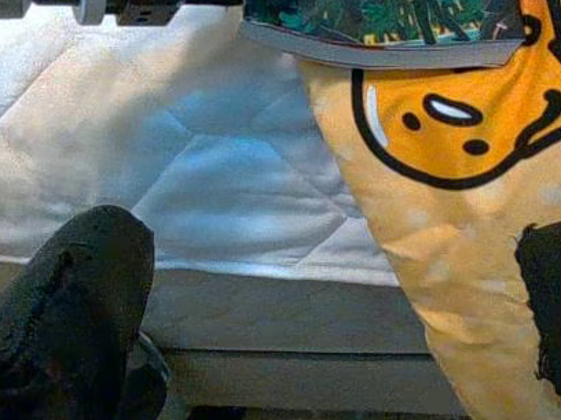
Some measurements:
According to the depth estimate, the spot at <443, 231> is 10.8in from the camera.
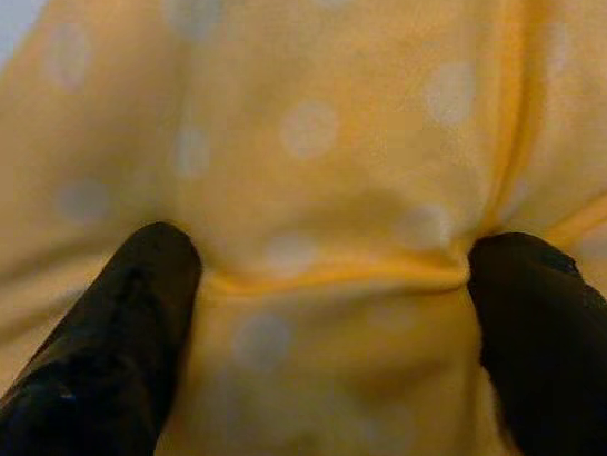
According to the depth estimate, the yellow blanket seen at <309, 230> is 3.3in from the camera.
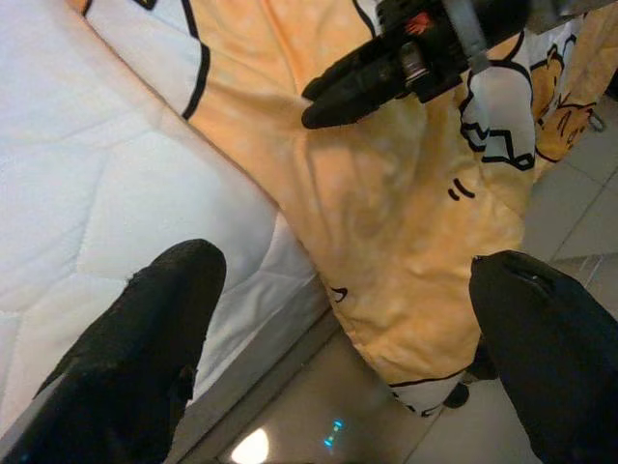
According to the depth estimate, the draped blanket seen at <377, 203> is 13.3in from the camera.
